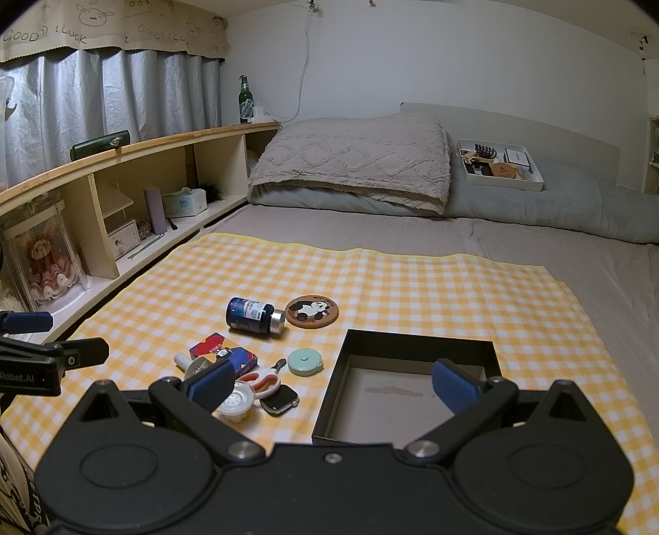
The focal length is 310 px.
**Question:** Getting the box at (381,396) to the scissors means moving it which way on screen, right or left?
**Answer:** left

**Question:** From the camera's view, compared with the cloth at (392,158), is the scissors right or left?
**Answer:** left

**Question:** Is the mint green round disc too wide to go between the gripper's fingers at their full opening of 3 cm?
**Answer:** yes

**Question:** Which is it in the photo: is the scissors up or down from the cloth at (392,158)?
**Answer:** down

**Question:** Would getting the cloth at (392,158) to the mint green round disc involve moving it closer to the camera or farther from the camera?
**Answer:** closer

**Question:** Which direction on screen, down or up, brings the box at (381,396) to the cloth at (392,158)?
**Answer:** up

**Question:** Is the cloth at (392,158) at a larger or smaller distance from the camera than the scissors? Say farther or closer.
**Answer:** farther

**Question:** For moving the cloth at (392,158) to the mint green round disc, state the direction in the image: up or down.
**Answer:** down

